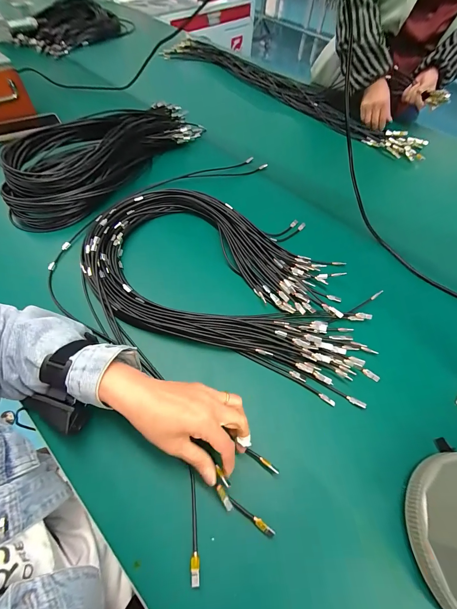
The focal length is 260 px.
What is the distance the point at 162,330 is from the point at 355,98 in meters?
0.879

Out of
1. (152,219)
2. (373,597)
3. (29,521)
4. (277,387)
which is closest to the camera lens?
(29,521)

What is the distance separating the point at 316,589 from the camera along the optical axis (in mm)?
285

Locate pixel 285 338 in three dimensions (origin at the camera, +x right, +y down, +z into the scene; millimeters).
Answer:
(83, 50, 379)

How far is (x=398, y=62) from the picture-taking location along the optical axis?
0.798 metres

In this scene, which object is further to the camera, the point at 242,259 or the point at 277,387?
the point at 242,259

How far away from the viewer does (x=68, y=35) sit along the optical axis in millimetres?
1107

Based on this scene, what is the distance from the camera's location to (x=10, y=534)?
0.213m

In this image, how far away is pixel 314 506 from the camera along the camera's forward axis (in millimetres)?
342

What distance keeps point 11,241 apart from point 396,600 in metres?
1.011

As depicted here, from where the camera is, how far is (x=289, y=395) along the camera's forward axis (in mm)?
404

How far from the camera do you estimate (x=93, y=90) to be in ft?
2.751

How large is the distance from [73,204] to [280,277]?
0.421 m

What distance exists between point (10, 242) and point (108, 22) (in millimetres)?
1261

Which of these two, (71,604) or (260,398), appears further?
(260,398)

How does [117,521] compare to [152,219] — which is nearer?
[117,521]

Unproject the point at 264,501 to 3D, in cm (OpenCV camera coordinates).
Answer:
(4.9, 26.5, 35.3)

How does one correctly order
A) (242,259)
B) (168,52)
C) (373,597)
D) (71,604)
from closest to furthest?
(71,604)
(373,597)
(242,259)
(168,52)

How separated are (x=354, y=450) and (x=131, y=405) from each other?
0.307 m

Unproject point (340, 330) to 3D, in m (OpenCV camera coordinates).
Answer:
(0.177, 0.041, 0.414)

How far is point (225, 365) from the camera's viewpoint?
410 millimetres

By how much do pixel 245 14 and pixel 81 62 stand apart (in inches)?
59.13

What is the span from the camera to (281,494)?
1.169ft
